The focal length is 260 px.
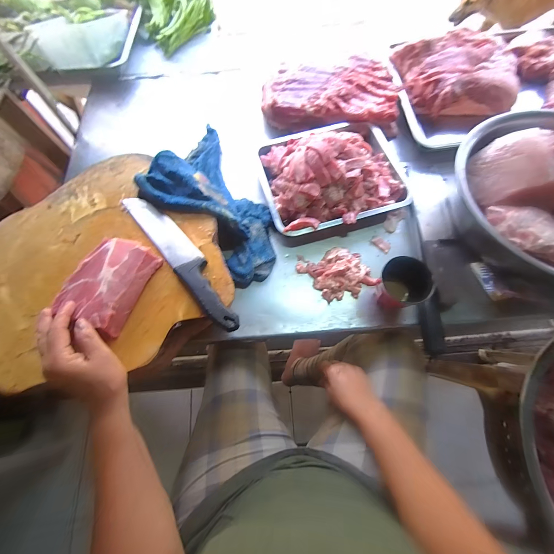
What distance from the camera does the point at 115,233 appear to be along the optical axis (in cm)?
45.4

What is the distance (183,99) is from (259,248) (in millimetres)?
540

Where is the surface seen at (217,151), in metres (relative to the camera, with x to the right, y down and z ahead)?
(-0.143, -0.303, 0.631)

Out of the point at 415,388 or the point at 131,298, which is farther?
the point at 415,388

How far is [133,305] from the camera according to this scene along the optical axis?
1.302ft

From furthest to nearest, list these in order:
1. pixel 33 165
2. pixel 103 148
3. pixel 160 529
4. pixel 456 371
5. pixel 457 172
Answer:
pixel 33 165 → pixel 456 371 → pixel 103 148 → pixel 457 172 → pixel 160 529

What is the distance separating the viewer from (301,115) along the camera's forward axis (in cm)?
63.4

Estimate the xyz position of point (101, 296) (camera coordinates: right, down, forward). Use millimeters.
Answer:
(-246, 27, 366)

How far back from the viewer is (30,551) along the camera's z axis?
3.349 feet

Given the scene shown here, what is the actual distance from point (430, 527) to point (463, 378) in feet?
1.809

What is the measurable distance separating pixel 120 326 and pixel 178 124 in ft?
1.962

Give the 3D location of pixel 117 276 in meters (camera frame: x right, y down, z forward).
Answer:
(-0.235, -0.001, 0.385)

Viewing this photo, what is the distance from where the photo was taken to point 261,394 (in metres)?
0.492

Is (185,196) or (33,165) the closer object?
(185,196)

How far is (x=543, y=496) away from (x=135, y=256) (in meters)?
0.849

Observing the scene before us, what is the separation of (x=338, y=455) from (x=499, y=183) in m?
0.569

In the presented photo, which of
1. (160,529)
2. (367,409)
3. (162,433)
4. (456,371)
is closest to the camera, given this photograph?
(160,529)

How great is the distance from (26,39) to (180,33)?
1.215ft

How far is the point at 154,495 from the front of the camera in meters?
0.340

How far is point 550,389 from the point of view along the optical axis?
0.629 m

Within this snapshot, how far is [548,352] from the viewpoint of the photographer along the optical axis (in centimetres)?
57.6

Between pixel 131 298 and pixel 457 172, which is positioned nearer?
pixel 131 298

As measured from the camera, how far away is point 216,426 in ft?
1.451
